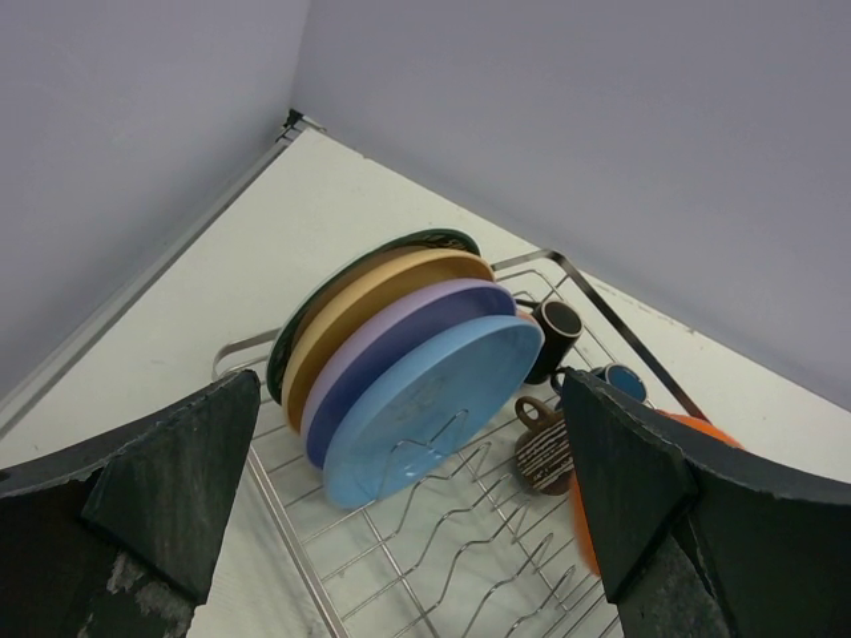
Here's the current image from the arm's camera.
Q: In a 180-degree rotated copy of this photo, is the gripper to the right of the black mug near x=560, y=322?
A: yes
Q: To lose sight of the black mug as quickly as possible by panning, which way should the camera go, right or left?
A: left
